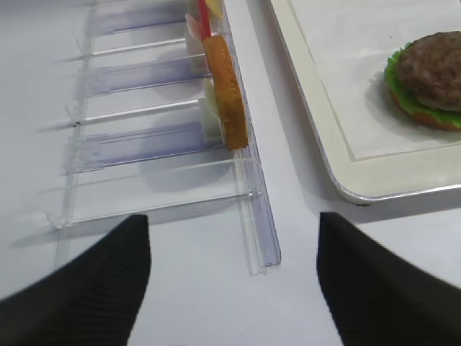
Pushing the tray @ column 369, row 179 from its left side in the image, would it travel toward the middle or the edge of the photo?
the edge
Of the two upright gridlines in a rule-of-thirds overlay, which one, left or right, is more distant from the tray @ column 369, row 179?
left
Which vertical edge of the picture, left or right, is furthest from the patty?
left
